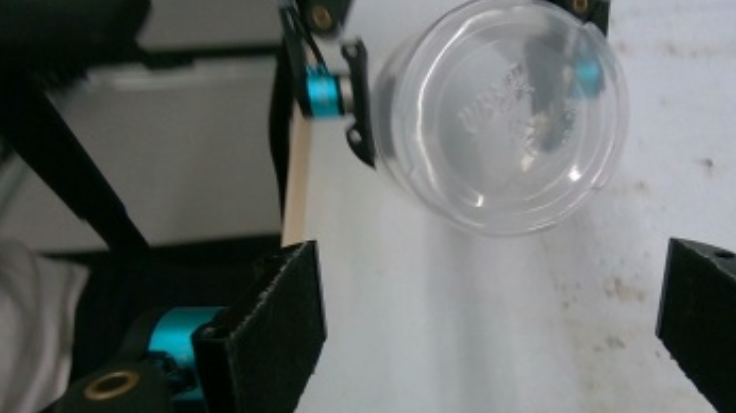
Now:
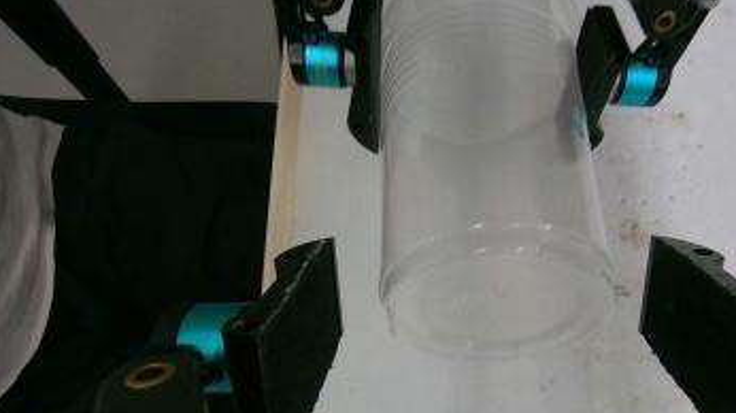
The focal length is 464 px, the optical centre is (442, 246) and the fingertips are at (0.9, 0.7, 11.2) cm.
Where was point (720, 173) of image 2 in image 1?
[686, 229]
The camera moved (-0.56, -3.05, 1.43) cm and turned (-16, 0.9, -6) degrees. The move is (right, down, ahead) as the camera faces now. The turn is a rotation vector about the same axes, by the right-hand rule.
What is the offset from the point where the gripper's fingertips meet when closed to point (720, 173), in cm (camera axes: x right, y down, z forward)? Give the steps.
Same point in image 1: (686, 229)
Lens distortion: small
Corrected for the turn = (686, 229) rotated by (16, -0.9, 6) degrees = (694, 122)
Parallax in y = 122 - 173 = -51 px
Pixels from centre = 122 - 246 = -124 px
Depth = (focal length * move down - pixels from centre * move ahead) / parallax = (464 * (-3.05) - (-124) * 1.43) / (-51) = (-1415.2 - (-177.32)) / (-51) = -1237.88 / (-51) = 24.3 cm
Right of the camera = (x - centre x) * depth / focal length = (720 - 442) * 24.3 / 464 = 14.6 cm
Down from the camera = (y - centre y) * depth / focal length = (173 - 246) * 24.3 / 464 = -3.8 cm
From the fingertips = (right, down, depth) - fingertips = (14.6, -3.8, 24.3) - (0.9, 0.7, 11.2) = (13.7, -4.5, 13.1) cm
Between the fingers? no
